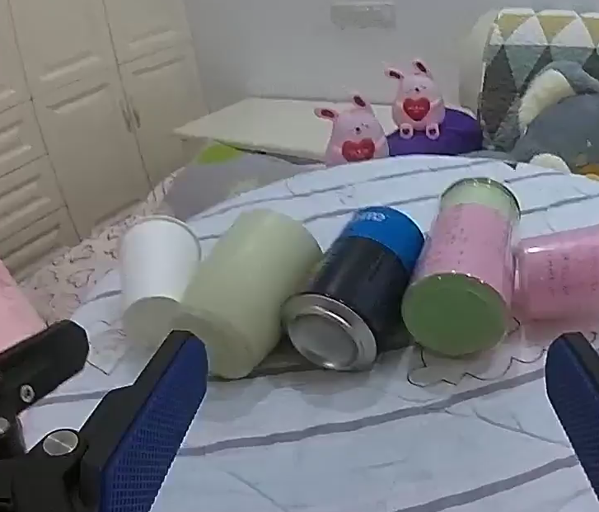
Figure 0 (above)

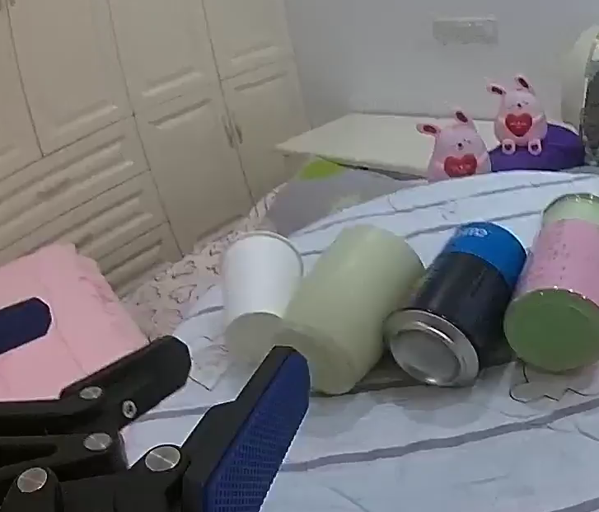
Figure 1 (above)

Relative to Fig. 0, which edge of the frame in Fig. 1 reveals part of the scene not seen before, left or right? left
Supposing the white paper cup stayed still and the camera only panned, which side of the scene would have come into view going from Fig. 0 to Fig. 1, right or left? left
